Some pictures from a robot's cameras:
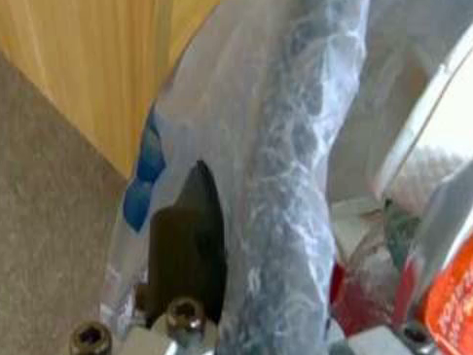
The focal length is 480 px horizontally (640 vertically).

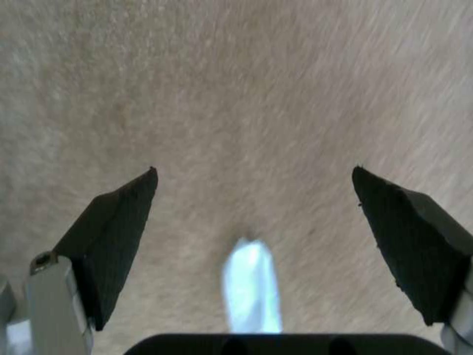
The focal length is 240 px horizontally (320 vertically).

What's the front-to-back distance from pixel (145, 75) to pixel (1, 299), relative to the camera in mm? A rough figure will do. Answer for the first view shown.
83
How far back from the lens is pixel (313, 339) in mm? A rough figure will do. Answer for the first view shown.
95
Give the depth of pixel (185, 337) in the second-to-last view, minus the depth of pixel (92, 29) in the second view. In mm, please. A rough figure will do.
-139
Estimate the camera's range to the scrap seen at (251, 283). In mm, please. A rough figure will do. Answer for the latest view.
265
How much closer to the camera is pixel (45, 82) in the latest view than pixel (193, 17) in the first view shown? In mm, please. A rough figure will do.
154
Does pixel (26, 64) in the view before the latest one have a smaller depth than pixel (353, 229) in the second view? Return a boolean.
false
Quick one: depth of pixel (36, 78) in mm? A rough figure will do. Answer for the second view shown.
240
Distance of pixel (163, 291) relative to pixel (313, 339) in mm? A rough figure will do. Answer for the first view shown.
38
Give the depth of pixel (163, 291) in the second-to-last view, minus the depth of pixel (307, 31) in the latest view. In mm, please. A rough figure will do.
-150
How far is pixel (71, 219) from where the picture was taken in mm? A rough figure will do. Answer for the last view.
261
